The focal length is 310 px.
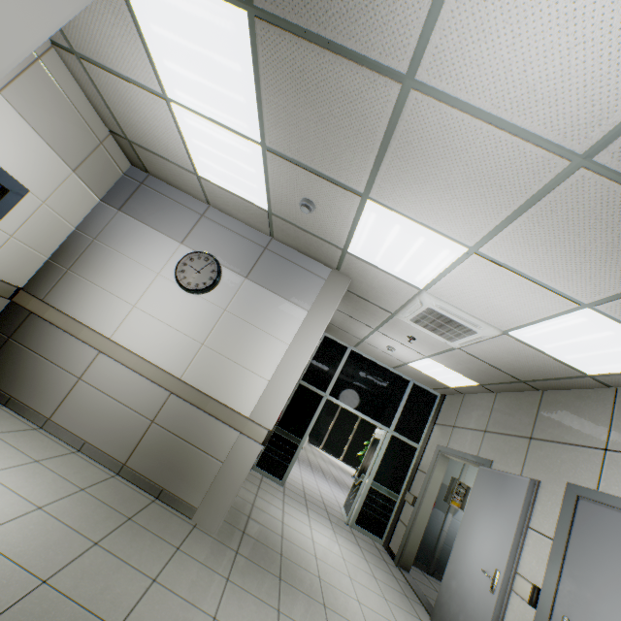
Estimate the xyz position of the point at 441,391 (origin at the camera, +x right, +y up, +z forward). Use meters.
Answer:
(2.89, -1.78, 6.84)

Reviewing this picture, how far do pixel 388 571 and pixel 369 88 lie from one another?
6.37 m

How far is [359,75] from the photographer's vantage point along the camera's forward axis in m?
1.79

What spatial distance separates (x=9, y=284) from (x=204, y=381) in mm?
2525

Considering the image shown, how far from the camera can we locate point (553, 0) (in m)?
1.19

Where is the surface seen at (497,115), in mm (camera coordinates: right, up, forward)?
(981, 1022, 1631)

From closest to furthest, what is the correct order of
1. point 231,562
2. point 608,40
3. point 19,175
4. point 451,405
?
1. point 608,40
2. point 231,562
3. point 19,175
4. point 451,405

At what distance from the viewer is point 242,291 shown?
4016 mm

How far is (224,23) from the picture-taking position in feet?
6.30

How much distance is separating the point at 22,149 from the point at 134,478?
358cm

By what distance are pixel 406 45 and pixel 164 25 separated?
1722mm

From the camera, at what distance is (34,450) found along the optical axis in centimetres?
294

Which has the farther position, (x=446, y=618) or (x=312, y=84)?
(x=446, y=618)

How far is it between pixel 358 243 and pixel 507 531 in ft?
11.4

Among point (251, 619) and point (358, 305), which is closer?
point (251, 619)

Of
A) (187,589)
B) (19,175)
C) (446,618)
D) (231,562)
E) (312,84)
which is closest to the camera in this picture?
(312,84)

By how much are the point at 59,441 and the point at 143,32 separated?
3.91 meters

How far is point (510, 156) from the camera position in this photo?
178 cm

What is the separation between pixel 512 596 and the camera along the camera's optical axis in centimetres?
325

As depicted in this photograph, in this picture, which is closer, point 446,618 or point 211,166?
point 211,166

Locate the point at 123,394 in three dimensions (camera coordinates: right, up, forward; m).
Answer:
(-2.15, -0.97, 3.57)

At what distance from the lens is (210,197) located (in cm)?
410

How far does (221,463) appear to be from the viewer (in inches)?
136
